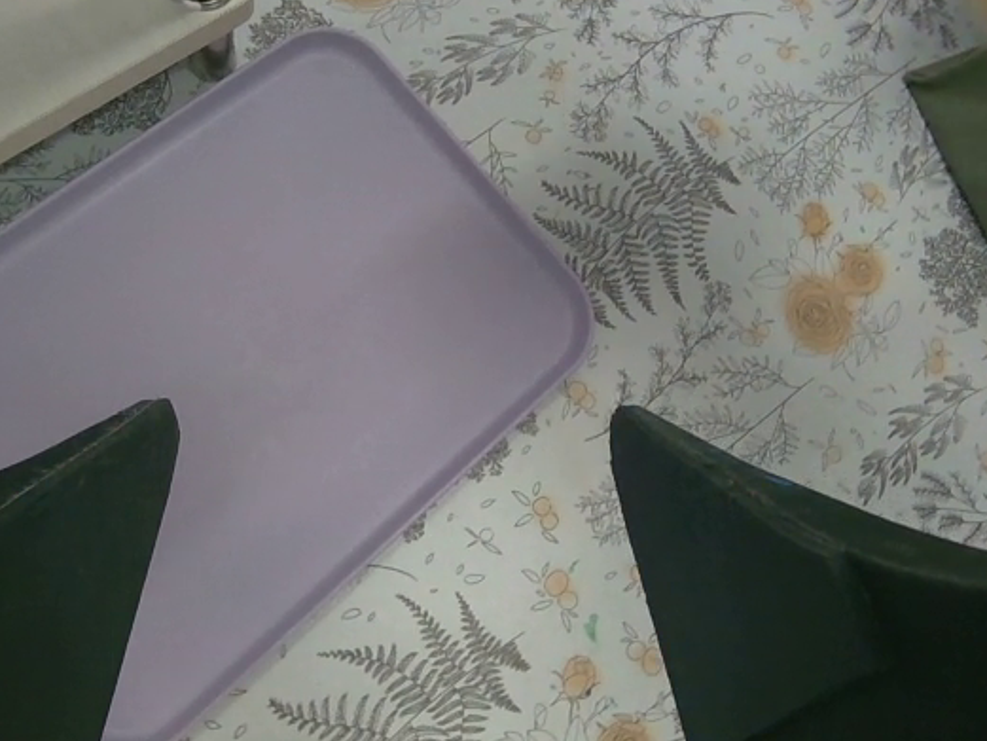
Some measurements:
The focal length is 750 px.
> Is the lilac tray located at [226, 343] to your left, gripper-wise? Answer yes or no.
Yes
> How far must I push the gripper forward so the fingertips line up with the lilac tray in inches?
About 5.4 in
